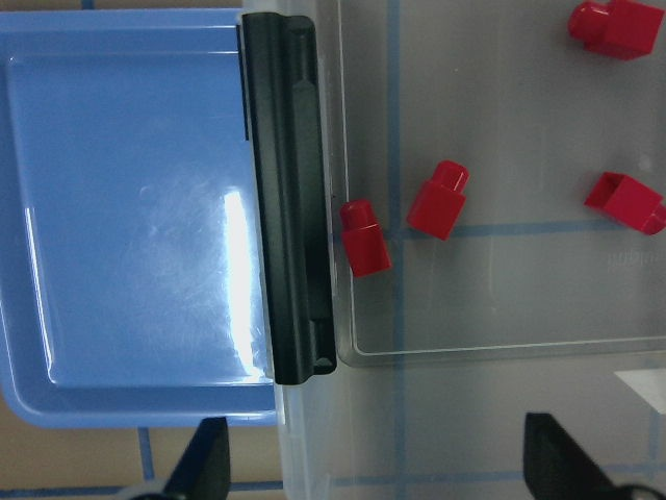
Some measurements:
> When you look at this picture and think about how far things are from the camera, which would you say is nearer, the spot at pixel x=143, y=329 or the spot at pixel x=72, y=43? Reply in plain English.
Of the spot at pixel x=143, y=329 and the spot at pixel x=72, y=43, the one in front from the camera's view is the spot at pixel x=72, y=43.
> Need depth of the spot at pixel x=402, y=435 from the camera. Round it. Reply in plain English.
The spot at pixel x=402, y=435 is at a depth of 45 cm.
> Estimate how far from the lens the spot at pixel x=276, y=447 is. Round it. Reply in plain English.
The spot at pixel x=276, y=447 lies at roughly 45 cm from the camera.
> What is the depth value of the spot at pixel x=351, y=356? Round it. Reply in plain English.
From the look of it, the spot at pixel x=351, y=356 is 43 cm from the camera.
